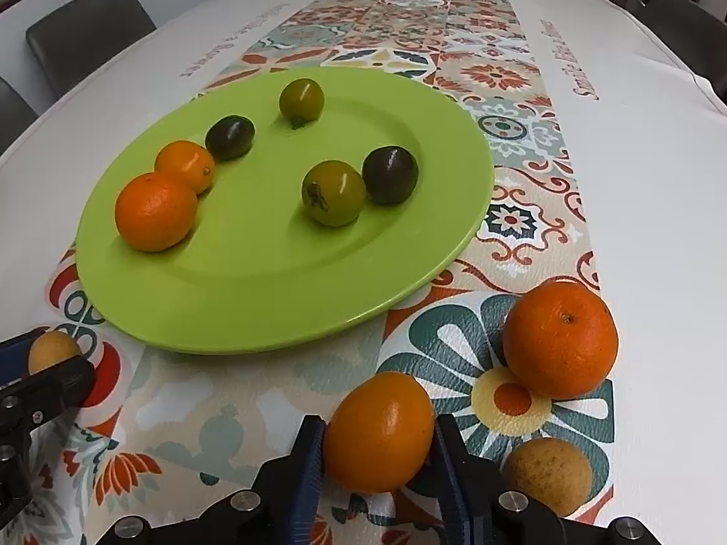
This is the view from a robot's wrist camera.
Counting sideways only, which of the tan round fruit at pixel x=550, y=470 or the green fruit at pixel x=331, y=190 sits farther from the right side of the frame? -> the green fruit
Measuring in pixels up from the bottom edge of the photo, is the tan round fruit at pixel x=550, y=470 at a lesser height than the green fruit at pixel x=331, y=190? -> yes
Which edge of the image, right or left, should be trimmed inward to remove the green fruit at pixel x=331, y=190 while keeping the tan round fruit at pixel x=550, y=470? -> left
